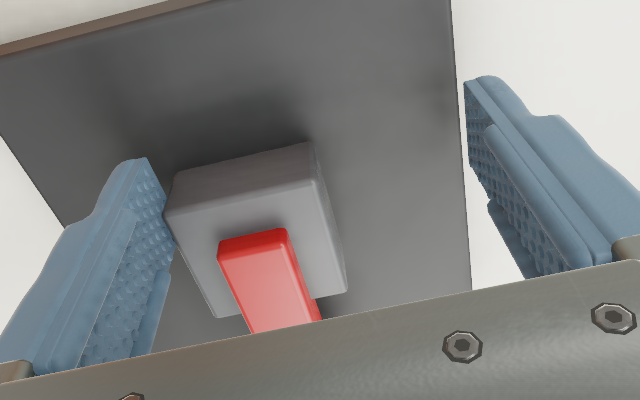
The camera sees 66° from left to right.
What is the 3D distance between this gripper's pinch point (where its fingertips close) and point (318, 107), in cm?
1.7

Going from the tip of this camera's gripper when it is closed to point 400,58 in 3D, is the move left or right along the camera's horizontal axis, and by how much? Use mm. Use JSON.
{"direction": "right", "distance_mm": 27}

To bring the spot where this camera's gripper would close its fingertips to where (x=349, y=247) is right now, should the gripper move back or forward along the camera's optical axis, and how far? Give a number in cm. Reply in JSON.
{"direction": "forward", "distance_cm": 3.6}

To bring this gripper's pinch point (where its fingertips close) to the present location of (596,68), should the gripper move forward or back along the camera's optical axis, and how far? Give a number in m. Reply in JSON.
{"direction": "forward", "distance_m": 0.021}

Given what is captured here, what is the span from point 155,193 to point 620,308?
0.413 feet

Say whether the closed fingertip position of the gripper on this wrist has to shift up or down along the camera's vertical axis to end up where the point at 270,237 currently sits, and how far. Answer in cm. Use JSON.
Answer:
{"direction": "down", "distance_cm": 2.4}

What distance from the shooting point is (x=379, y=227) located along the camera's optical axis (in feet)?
0.605

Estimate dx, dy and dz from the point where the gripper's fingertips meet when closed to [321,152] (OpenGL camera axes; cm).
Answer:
(0.3, 0.3, -1.2)

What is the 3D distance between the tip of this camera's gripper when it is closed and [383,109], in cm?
2.8

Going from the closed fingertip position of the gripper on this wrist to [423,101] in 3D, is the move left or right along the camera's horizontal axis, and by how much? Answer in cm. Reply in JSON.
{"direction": "right", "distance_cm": 3.5}

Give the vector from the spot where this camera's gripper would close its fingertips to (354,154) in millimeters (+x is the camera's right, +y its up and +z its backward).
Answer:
(14, 3, -13)

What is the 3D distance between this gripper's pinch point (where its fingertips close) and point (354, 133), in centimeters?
1.9

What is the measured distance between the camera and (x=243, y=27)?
0.140 meters

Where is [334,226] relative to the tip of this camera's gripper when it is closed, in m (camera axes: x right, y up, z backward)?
(0.008, -0.022, -0.016)

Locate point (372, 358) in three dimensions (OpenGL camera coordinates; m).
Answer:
(0.007, -0.020, -0.062)

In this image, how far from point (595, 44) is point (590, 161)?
94mm

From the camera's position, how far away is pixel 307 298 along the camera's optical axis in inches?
6.35

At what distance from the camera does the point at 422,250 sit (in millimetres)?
192

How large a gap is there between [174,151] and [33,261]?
0.099 m

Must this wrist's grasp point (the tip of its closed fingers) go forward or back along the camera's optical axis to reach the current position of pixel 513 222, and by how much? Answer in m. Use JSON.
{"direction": "back", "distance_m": 0.033}
